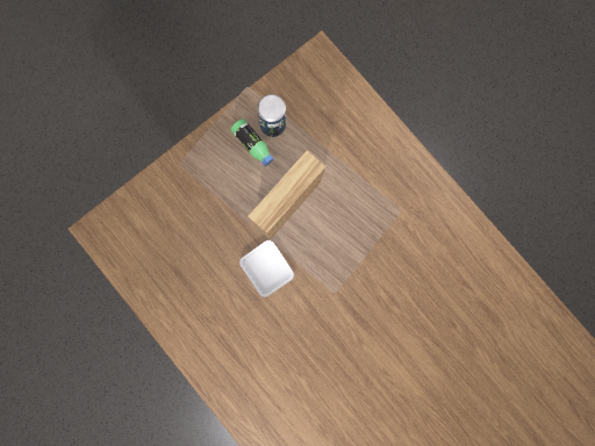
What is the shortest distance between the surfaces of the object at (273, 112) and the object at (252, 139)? About 1.8 cm.
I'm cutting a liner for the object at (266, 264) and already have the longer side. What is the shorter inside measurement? About 8.4 cm.
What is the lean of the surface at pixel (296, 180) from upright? About 90 deg.
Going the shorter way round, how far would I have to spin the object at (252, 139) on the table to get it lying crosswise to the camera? About 50 deg.
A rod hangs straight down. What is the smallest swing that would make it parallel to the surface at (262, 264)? About 90 deg.
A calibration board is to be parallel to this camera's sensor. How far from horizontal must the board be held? About 7 deg.
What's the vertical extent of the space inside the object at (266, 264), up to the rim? About 1.2 cm.
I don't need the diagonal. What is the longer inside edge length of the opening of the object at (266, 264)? About 10.0 cm.
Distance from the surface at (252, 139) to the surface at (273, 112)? About 10.3 cm.
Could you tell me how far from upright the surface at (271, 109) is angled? About 90 deg.
